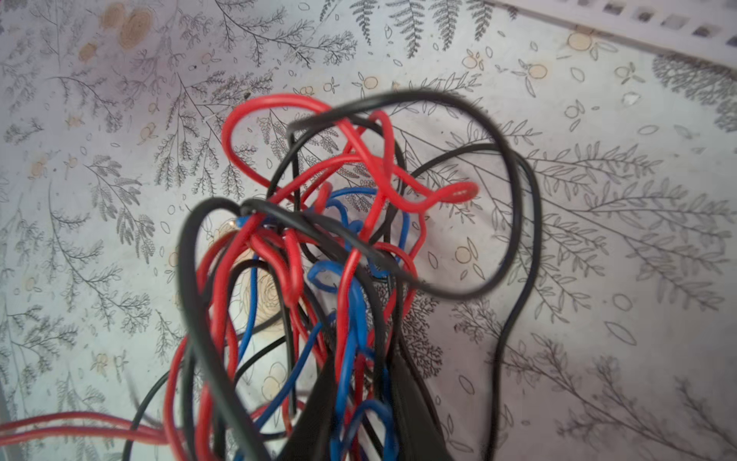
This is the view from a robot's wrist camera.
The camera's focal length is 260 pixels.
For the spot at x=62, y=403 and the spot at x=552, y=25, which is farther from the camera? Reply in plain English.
Farther: the spot at x=62, y=403
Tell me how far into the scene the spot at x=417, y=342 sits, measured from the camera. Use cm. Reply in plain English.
About 11.9 centimeters from the camera.
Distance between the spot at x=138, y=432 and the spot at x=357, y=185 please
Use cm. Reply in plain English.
It's about 17.1 centimeters.
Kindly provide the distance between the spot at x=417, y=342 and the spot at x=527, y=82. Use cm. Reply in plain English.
About 13.3 centimeters.
